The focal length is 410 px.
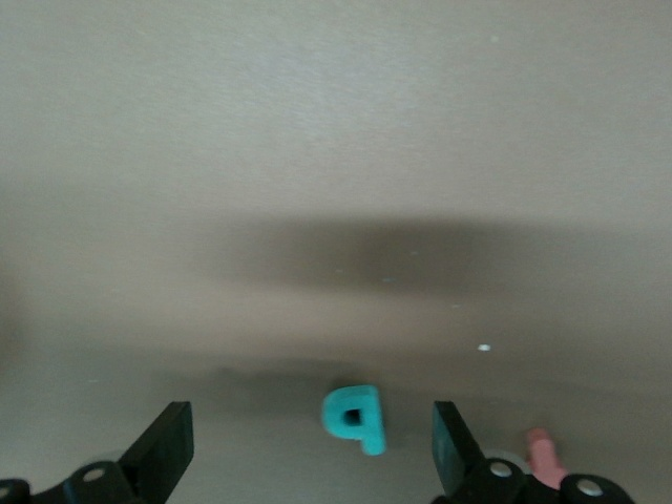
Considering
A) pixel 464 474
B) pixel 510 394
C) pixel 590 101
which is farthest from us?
pixel 510 394

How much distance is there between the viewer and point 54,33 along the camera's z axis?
16.1 cm

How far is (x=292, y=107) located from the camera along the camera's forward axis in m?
0.16

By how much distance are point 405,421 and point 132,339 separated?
0.13 metres

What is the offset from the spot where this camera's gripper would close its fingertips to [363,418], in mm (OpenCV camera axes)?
(21, 10, 17)

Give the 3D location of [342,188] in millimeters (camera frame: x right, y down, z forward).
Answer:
(1, -28, 167)

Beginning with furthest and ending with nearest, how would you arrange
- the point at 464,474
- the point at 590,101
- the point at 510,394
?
1. the point at 510,394
2. the point at 590,101
3. the point at 464,474

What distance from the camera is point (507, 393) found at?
182 millimetres

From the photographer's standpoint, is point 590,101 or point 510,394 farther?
point 510,394

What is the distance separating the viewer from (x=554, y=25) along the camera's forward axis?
0.15m

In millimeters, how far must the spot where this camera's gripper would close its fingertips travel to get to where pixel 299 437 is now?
39

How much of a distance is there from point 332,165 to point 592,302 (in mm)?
124

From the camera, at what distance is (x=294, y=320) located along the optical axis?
7.13 inches

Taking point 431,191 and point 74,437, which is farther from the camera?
point 74,437

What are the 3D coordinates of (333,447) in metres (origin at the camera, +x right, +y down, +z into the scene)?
(-0.003, 0.092, 0.194)

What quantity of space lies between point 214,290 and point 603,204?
0.545 ft

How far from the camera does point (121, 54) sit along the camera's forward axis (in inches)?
6.35

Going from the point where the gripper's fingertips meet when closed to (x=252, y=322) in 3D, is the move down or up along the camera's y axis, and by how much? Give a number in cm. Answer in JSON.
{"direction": "up", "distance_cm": 3.3}

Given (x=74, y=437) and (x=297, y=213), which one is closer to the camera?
(x=297, y=213)

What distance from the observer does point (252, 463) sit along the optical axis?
0.652 feet

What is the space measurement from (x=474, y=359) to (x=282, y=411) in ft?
0.30

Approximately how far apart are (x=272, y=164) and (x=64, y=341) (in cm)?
13.1

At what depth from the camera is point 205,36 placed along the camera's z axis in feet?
0.52

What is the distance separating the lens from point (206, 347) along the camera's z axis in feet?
0.61

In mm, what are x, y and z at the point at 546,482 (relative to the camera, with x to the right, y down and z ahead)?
(93, 102, 181)

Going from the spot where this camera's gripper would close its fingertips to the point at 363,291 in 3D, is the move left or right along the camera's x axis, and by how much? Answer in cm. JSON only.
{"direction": "right", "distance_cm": 2.1}

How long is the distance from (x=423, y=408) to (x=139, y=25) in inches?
7.92
